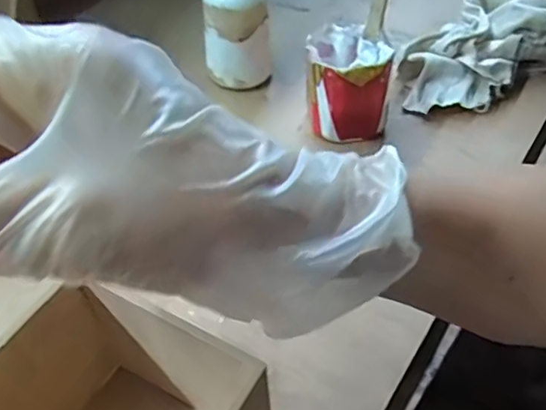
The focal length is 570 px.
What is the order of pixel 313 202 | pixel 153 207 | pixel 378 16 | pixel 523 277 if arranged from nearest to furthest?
pixel 153 207
pixel 313 202
pixel 523 277
pixel 378 16

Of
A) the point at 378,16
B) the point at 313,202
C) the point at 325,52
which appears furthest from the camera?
the point at 325,52

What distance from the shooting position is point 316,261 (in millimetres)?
157

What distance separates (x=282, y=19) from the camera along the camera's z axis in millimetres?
621

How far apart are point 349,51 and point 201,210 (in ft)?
1.235

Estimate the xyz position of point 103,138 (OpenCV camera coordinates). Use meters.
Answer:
(-0.041, -0.016, 0.137)

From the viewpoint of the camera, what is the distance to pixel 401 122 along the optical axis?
0.501 metres

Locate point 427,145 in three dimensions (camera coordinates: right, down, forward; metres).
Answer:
(0.131, -0.051, 0.480)

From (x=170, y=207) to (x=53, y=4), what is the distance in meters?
0.894

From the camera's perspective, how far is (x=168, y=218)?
13.8cm

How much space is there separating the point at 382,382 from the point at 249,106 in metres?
0.297

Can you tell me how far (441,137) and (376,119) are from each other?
62 mm

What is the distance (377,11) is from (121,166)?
35.3 cm

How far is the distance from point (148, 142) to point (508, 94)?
0.447 metres

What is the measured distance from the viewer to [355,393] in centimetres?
34.4

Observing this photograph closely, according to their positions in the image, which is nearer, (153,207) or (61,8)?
(153,207)

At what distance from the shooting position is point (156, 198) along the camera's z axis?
13.7cm

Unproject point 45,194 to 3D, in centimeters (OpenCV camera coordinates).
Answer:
(-5.3, -0.2, 13.3)

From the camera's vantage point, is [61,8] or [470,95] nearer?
[470,95]

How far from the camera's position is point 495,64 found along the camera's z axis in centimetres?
49.3

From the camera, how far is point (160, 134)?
0.140m

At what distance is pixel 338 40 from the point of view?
47.6 cm

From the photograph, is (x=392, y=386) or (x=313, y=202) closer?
(x=313, y=202)
